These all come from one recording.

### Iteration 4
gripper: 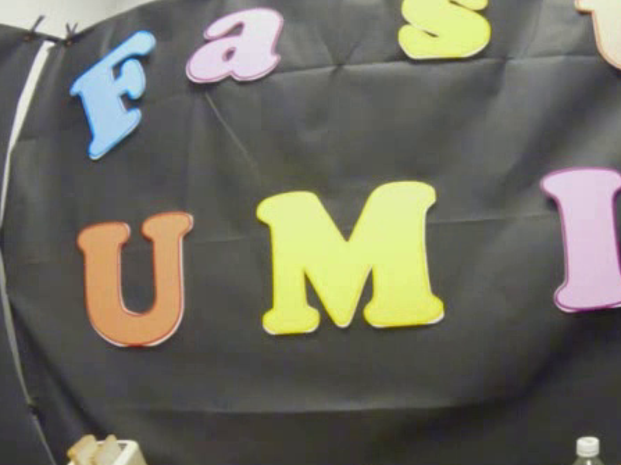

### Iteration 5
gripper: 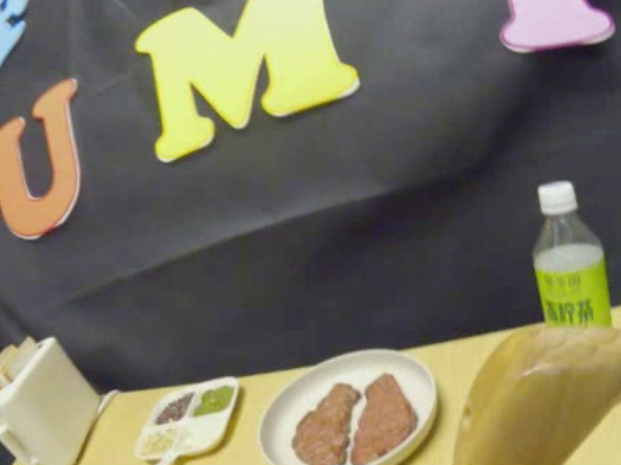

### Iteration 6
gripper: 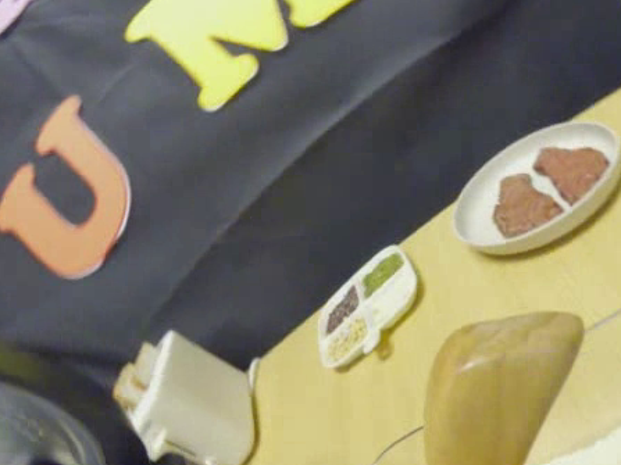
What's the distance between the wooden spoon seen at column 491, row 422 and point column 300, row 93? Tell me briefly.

~66.3 centimeters

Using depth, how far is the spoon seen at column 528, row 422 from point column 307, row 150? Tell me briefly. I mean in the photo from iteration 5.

~59.7 centimeters

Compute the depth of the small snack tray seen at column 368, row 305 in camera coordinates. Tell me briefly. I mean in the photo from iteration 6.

Depth: 53.5 centimeters.

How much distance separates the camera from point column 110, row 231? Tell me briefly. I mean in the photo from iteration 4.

Somewhere near 92.7 centimeters.

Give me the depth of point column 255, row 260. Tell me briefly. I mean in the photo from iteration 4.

About 87.0 centimeters from the camera.

